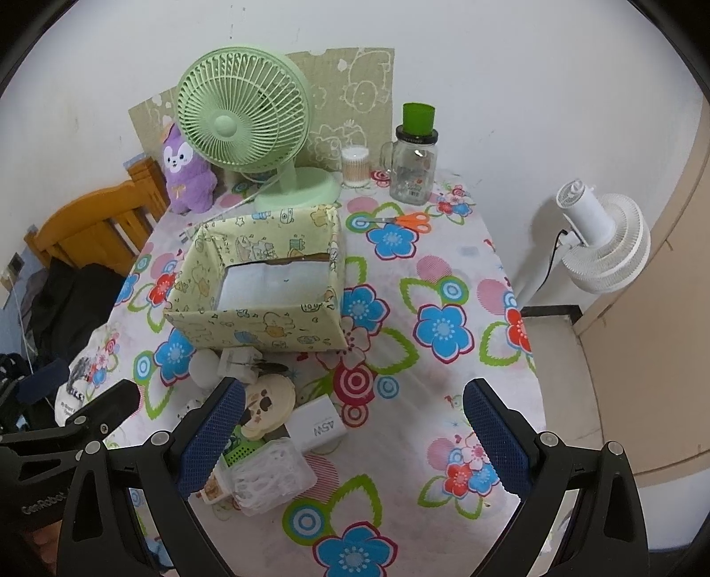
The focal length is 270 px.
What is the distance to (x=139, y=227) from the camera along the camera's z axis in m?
0.60

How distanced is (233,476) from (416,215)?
47.7 cm

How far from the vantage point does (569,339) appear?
1063 millimetres

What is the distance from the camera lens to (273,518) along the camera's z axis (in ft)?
0.71

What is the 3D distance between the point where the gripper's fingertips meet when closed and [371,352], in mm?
197

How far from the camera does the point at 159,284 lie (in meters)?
0.41

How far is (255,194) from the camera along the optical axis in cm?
49.3

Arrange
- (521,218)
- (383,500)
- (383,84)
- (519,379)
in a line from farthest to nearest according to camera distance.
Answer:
(521,218)
(383,84)
(519,379)
(383,500)

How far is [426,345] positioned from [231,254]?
30.2 centimetres

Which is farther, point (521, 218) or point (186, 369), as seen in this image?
point (521, 218)

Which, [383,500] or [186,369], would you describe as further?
[186,369]

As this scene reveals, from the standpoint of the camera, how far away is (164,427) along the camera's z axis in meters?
0.27

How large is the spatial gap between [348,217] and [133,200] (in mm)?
596

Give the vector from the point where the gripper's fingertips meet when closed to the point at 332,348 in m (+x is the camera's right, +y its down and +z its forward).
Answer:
(-0.024, 0.015, 0.178)

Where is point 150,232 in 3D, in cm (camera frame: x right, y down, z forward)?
(-61.7, -21.8, 64.6)

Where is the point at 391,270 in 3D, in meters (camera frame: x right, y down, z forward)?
(0.056, -0.048, 0.392)

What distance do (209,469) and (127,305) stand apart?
488 millimetres

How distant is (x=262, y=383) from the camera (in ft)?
0.96

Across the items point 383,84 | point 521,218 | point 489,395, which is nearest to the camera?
point 489,395

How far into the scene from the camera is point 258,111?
260mm

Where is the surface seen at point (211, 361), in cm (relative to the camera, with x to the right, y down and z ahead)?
(-17.9, 7.2, 30.7)

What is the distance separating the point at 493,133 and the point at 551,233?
42.5 centimetres

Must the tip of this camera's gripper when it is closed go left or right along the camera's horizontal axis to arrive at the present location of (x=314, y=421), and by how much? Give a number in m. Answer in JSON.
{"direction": "left", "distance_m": 0.040}

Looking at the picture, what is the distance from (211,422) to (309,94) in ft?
1.17

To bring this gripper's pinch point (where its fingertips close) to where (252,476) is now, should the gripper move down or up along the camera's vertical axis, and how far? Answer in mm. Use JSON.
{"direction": "down", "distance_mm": 134}

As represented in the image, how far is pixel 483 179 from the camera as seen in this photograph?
1.860 feet
